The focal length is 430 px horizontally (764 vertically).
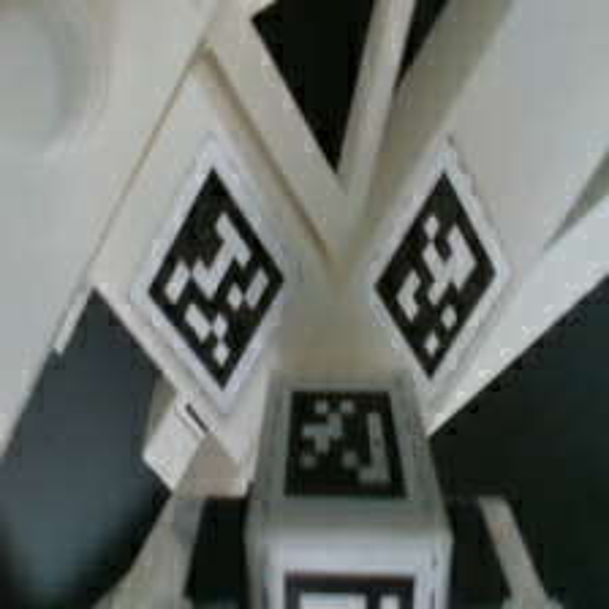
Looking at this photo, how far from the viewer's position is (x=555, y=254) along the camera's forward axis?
0.173 metres

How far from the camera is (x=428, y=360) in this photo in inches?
3.88

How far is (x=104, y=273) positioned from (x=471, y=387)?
0.148 metres

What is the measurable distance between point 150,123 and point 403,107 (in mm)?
57

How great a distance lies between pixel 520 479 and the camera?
9.01 inches

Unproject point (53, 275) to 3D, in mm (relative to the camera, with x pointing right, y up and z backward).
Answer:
(-50, 3, -84)

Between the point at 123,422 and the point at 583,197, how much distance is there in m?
0.204

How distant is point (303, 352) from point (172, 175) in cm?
3.4

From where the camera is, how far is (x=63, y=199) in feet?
0.265

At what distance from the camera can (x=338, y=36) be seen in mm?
172

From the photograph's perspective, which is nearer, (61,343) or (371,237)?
(371,237)

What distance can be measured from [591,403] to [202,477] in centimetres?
20.8

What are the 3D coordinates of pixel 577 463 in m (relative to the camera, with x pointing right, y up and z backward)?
(0.145, -0.050, -0.232)

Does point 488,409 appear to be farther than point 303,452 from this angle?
Yes

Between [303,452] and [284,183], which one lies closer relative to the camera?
[303,452]

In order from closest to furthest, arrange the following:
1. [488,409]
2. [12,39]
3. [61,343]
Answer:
1. [12,39]
2. [61,343]
3. [488,409]

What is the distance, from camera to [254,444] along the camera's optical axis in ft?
0.321

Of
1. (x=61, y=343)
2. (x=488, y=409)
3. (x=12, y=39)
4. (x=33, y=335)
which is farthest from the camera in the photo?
(x=488, y=409)

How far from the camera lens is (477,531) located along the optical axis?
0.238ft

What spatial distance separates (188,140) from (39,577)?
0.628 ft

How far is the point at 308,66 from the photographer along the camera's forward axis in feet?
0.568

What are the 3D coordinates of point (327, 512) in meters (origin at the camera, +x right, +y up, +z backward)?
(0.003, -0.018, -0.064)

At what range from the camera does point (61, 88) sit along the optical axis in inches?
2.64
